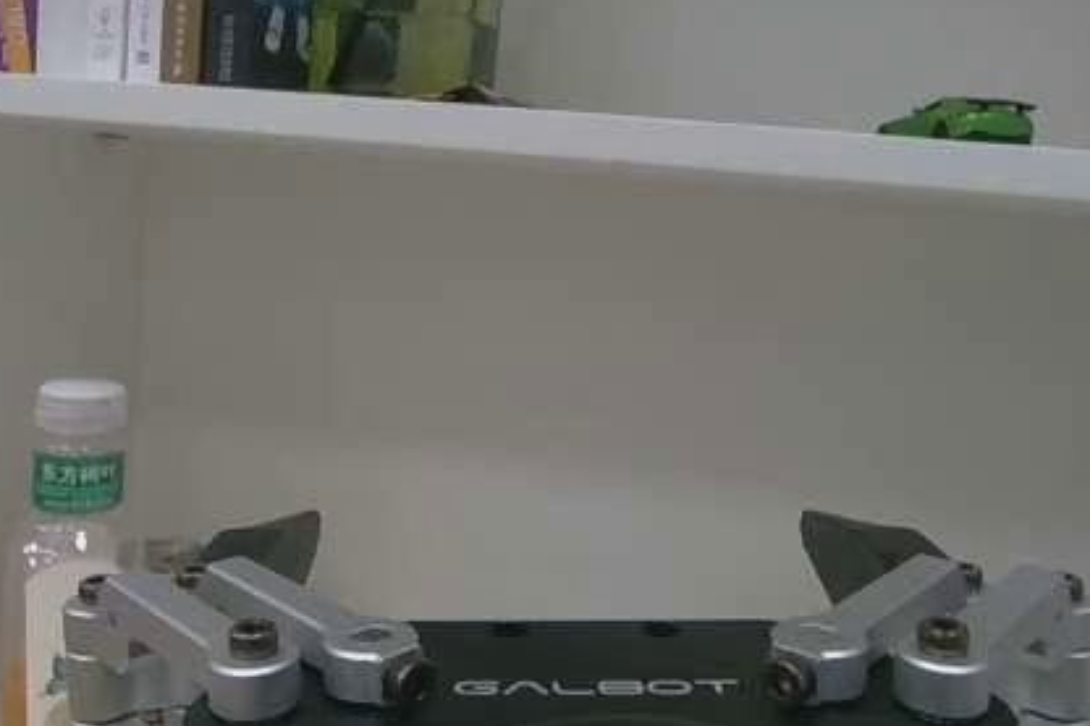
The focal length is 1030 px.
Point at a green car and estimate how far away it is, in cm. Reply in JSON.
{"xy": [996, 121], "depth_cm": 41.5}
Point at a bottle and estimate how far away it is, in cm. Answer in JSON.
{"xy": [66, 543], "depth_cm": 47.2}
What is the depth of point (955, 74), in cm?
58.8
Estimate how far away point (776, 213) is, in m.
0.614
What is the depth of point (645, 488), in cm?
64.1
